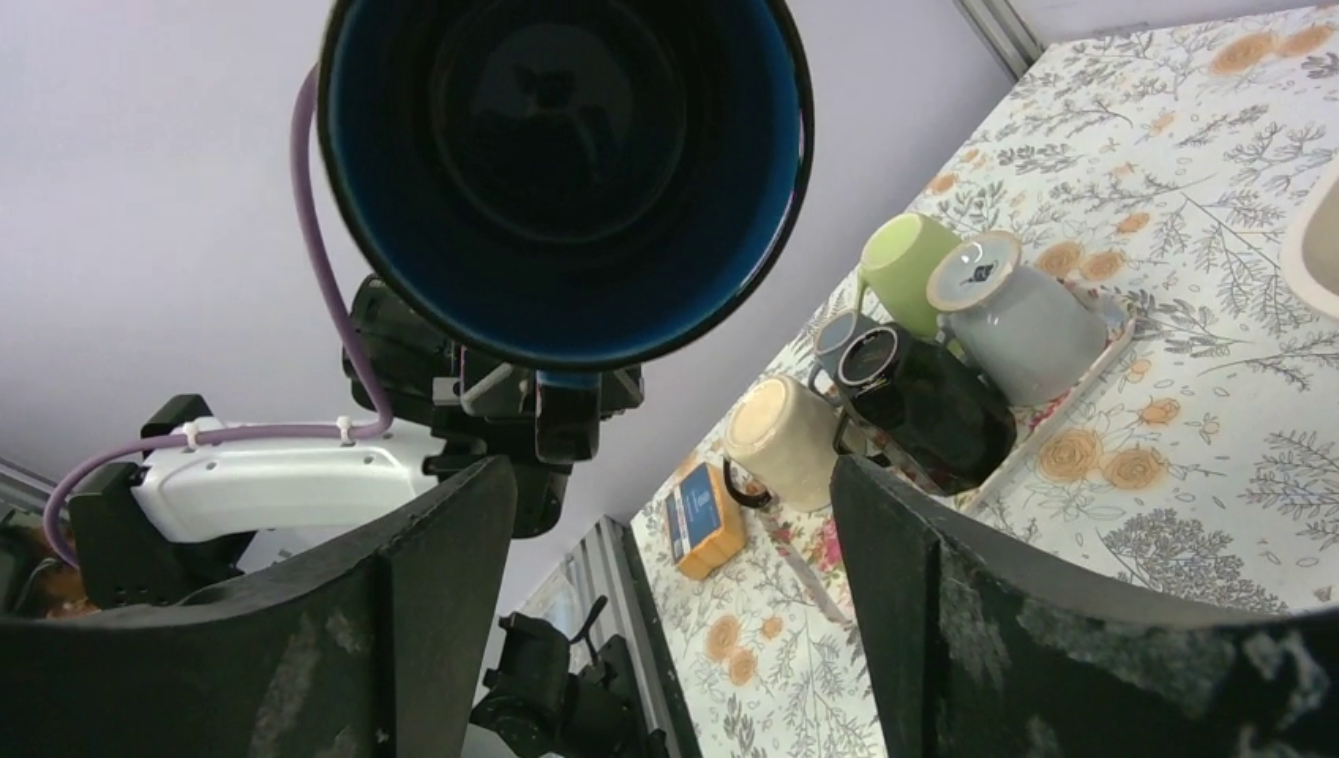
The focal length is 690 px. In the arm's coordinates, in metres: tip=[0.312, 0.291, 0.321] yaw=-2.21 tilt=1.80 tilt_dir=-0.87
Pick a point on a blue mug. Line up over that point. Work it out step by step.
Blue mug: at (569, 138)
Spot straight below the gripper: (672, 470)
Error right in the image ~ 0.024 m, ignoring height (the point only appears left of the landing spot because of the viewpoint)
Error up in the image ~ 0.059 m
Image right, in the arm's axes = (cos(yaw), sin(yaw)) = (cos(-2.21), sin(-2.21)) = (-0.597, -0.803)
Image up, in the arm's axes = (-sin(yaw), cos(yaw)) = (0.803, -0.597)
Move = error right * image right + error up * image up = 0.024 * (-0.597, -0.803) + 0.059 * (0.803, -0.597) = (0.033, -0.054) m
New position = tip + move = (0.312, 0.291) + (0.033, -0.054) = (0.345, 0.237) m
Distance to move = sqrt(0.033**2 + (-0.054)**2) = 0.063 m
Lined up already (within 0.02 m)? 0.063 >= 0.02, so no
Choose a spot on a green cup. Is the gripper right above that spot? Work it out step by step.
Green cup: at (913, 240)
Spot straight below the gripper: (672, 470)
Error right in the image ~ 0.068 m
Error up in the image ~ 0.372 m
Image right, in the arm's axes = (cos(yaw), sin(yaw)) = (cos(-2.21), sin(-2.21)) = (-0.597, -0.803)
Image up, in the arm's axes = (-sin(yaw), cos(yaw)) = (0.803, -0.597)
Move = error right * image right + error up * image up = 0.068 * (-0.597, -0.803) + 0.372 * (0.803, -0.597) = (0.258, -0.277) m
New position = tip + move = (0.312, 0.291) + (0.258, -0.277) = (0.570, 0.014) m
Distance to move = sqrt(0.258**2 + (-0.277)**2) = 0.379 m
Lined up (within 0.02 m)? 0.379 >= 0.02, so no
